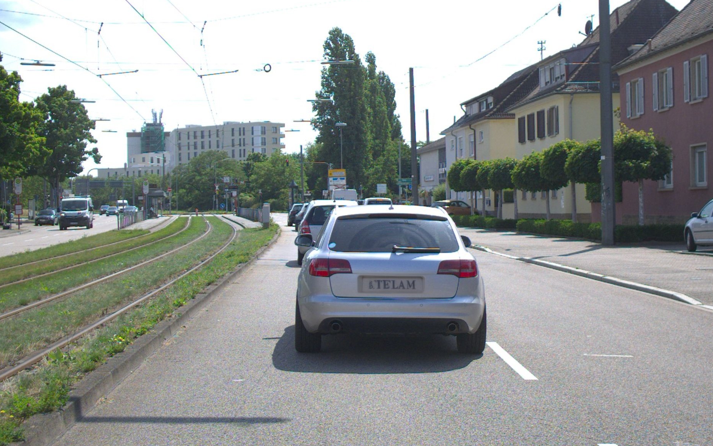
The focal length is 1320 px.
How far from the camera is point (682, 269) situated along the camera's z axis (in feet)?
87.4

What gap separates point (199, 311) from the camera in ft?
54.8

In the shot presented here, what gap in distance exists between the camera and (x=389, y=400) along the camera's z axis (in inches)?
394

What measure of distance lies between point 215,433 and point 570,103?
58456 mm

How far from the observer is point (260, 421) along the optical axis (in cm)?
912

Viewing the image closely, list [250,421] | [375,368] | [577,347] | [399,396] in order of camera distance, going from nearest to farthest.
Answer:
[250,421]
[399,396]
[375,368]
[577,347]

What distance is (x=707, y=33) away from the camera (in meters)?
42.9

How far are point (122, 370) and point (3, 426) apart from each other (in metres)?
2.97

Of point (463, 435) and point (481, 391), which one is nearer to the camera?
point (463, 435)

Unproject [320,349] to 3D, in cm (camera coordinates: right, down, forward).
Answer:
(-34, 118, 1238)

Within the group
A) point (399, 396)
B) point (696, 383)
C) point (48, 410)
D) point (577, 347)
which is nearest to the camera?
point (48, 410)

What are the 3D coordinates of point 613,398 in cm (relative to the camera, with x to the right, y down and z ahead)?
(201, 135, 1028)

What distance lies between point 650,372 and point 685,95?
3660 centimetres

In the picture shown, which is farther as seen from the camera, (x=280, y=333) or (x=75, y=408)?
(x=280, y=333)

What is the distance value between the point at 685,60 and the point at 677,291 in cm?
2719

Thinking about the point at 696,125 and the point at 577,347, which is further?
the point at 696,125

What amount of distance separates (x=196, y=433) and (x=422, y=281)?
356 centimetres

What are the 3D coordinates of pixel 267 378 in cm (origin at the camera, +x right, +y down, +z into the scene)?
(-76, 131, 1122)

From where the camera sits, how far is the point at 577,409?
9.71 meters

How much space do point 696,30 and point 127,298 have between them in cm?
3282

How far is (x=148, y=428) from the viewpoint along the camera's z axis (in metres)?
8.68

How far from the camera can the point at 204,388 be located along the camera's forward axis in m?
10.6

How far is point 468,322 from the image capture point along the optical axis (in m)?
11.7
